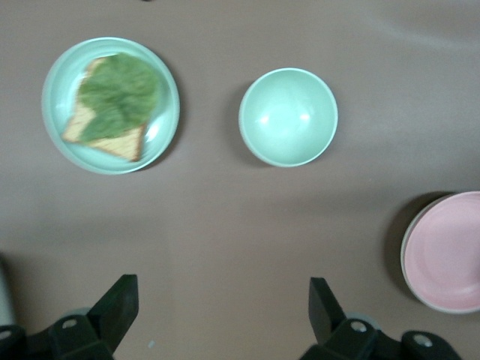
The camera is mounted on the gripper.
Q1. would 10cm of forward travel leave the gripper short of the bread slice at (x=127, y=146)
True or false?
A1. True.

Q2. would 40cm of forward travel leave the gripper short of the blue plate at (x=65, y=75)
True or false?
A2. False.

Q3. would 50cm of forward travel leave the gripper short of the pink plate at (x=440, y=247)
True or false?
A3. False.

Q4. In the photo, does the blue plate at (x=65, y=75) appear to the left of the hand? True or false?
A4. True.

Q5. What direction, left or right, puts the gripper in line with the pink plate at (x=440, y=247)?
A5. Right.

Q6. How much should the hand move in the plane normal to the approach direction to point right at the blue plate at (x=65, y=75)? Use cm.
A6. Left: 25.5cm, up: 20.0cm.

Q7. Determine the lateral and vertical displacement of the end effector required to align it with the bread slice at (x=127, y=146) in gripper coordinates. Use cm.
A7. Left: 16.3cm, up: 9.3cm.

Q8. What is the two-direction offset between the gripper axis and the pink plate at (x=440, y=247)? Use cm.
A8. Right: 32.8cm, down: 6.6cm.

